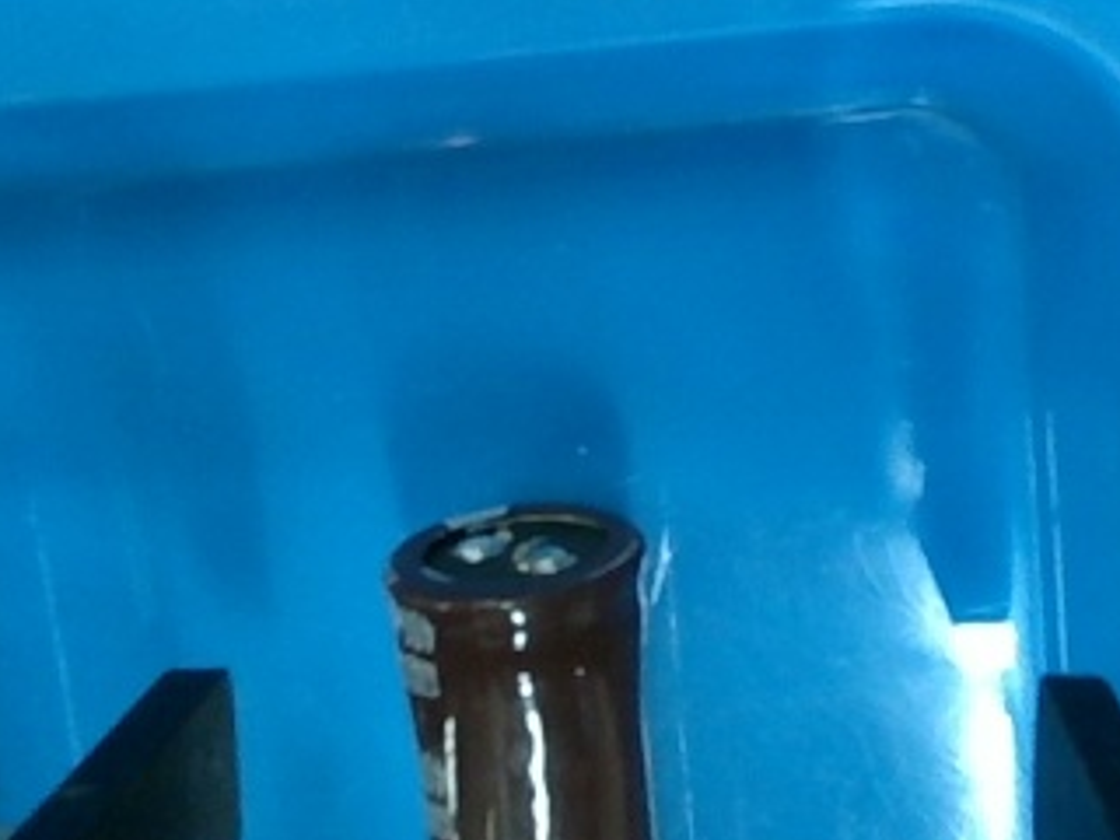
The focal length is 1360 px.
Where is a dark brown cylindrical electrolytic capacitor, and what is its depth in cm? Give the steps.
Location: (533, 764)
Endpoints: (429, 790), (649, 778)
Span in pixels = √((649 − 429)² + (790 − 778)²) = 220 px
Physical span ≈ 2.4 cm
Depth = focal length × physical span ÷ span in pixels = 1360 × 2.4 ÷ 220 = 14.8 cm
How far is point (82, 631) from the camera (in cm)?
17.6
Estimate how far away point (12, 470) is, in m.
0.173
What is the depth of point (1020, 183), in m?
0.159
